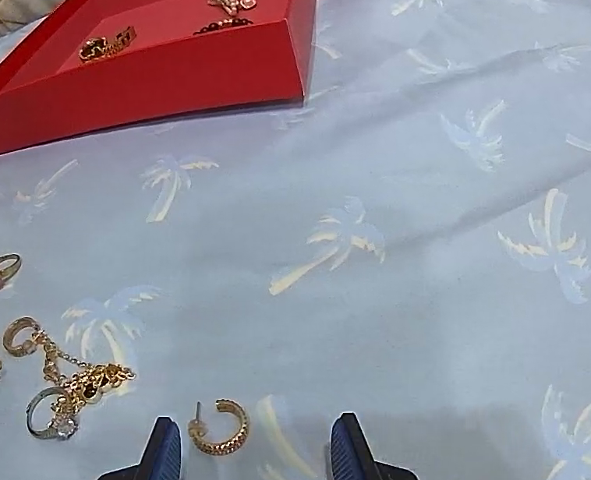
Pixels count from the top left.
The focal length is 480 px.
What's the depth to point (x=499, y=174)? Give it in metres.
0.214 metres.
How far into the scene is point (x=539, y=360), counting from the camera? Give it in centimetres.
14.1 centimetres.
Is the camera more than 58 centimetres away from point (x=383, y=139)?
Nope.
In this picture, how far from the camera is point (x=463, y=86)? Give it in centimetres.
26.1 centimetres.
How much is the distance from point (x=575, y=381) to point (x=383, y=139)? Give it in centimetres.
14.9 centimetres.
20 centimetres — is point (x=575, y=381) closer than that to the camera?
Yep.
